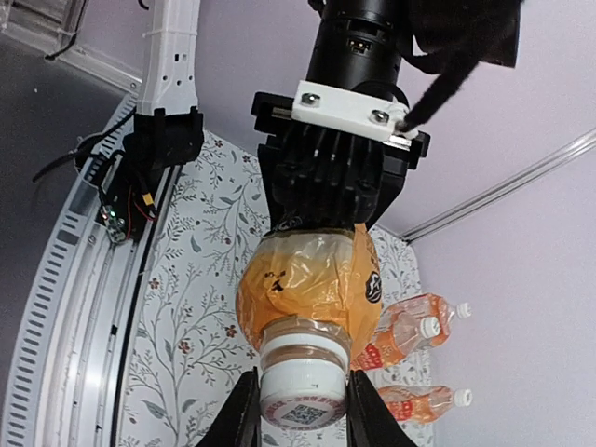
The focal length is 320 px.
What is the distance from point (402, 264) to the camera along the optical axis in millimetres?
831

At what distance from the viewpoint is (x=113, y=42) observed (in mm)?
444

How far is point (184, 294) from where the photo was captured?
0.410 meters

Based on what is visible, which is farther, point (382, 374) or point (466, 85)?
point (382, 374)

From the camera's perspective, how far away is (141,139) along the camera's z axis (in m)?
0.325

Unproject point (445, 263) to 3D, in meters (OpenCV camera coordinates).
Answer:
(0.416, 0.117, 0.836)

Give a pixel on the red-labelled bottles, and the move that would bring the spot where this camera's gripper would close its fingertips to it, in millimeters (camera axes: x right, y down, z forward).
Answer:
[419, 330], offset (175, 107, 332)

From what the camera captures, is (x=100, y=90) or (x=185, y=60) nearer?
(x=185, y=60)

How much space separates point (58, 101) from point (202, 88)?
10.65 inches

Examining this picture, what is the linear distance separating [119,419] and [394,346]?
1.250 feet

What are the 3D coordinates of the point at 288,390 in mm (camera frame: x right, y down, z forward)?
(-3, 49, 83)

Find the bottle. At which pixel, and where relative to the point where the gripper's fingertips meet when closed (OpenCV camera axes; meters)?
[307,274], offset (0.001, -0.034, 0.016)

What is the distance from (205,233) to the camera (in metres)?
0.476

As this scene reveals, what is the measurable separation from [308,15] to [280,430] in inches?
25.40

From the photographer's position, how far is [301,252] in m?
0.113

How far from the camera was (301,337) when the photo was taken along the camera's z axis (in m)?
0.097

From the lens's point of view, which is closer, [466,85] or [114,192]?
[114,192]

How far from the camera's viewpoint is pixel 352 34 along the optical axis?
15.6cm
